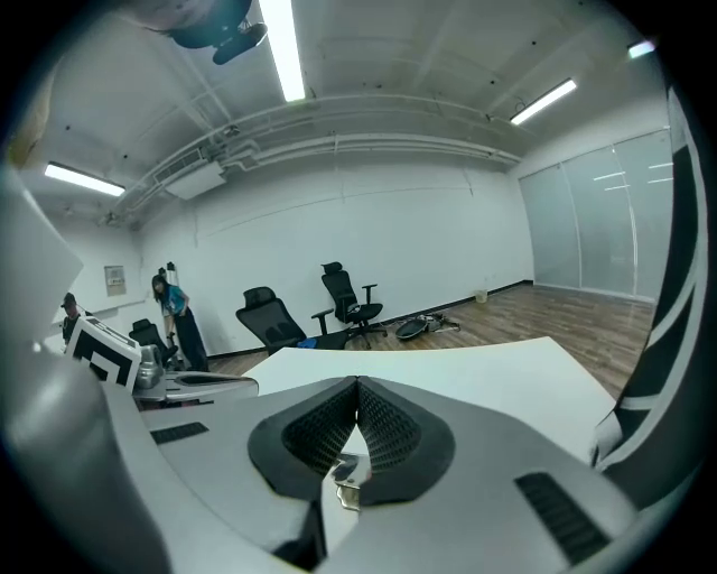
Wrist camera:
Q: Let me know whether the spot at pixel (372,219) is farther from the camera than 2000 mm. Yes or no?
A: yes
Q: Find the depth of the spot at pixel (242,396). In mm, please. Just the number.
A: 157
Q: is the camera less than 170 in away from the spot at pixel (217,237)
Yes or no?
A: yes
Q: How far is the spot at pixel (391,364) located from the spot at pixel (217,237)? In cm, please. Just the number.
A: 296.7
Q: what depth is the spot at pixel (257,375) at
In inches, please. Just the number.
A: 18.3
